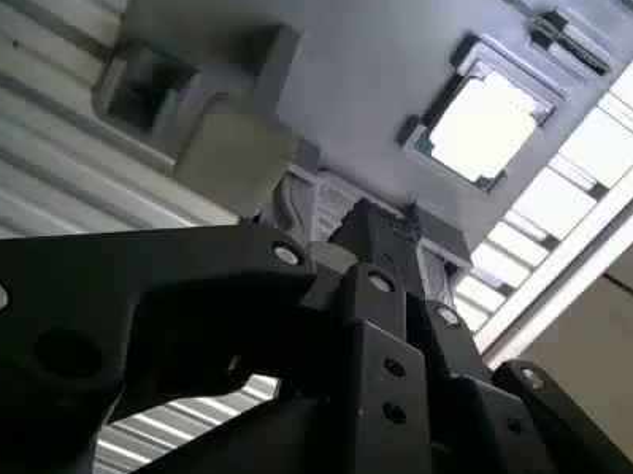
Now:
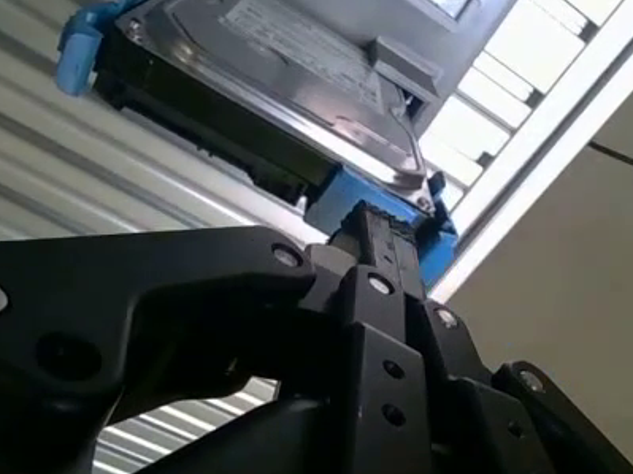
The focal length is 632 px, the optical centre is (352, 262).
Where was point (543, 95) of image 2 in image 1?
[559, 241]
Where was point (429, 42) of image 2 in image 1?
[462, 205]
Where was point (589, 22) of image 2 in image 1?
[601, 186]
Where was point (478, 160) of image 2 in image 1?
[500, 289]
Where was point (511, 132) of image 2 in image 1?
[531, 270]
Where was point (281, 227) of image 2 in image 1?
hidden
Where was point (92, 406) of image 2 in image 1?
on the gripper
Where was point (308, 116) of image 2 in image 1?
hidden
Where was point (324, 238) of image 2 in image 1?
hidden
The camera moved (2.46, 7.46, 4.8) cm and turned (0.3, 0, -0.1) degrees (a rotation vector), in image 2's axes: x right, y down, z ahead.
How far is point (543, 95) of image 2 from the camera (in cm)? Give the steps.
In image 1: (559, 241)
Lens distortion: small
Corrected for the turn = (559, 241) rotated by (-0.3, 0, 0.1) degrees = (559, 245)
Shift in y = 245 - 95 = 150 px
Pixels from centre = 245 - 262 = -17 px
Depth = (focal length * move down - pixels from centre * move ahead) / shift = (632 * 7.46 - (-17) * 4.8) / 150 = (4714.72 - (-81.6)) / 150 = 4796.32 / 150 = 32.0 cm
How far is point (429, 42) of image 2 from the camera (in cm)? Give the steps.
In image 1: (462, 205)
Lens distortion: small
Corrected for the turn = (462, 205) rotated by (-0.3, 0, 0.1) degrees = (462, 209)
Shift in y = 209 - 42 = 167 px
Pixels from centre = 209 - 262 = -53 px
Depth = (focal length * move down - pixels from centre * move ahead) / shift = (632 * 7.46 - (-53) * 4.8) / 167 = (4714.72 - (-254.4)) / 167 = 4969.12 / 167 = 29.8 cm
